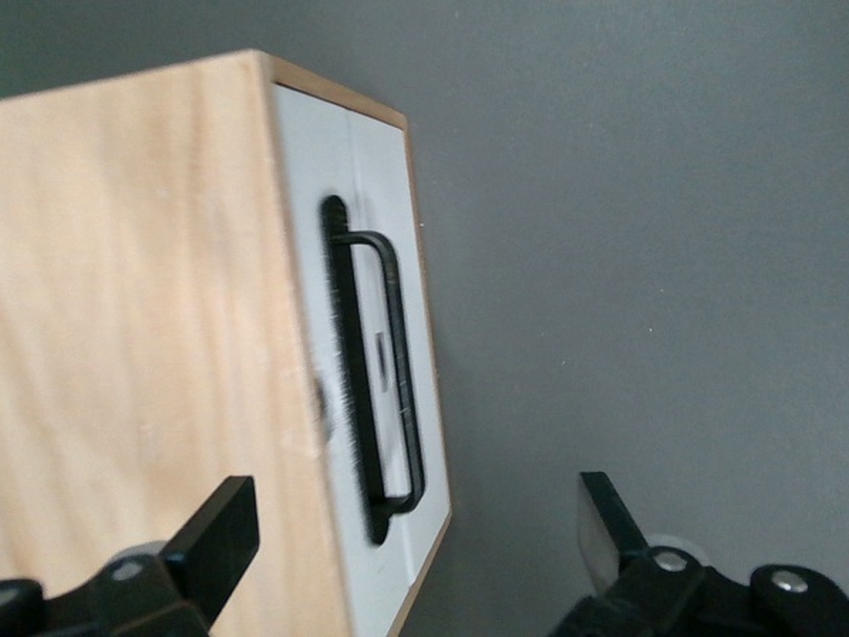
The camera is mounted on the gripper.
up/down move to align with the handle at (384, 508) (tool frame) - down: 7.3 cm
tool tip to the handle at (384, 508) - 17.2 cm
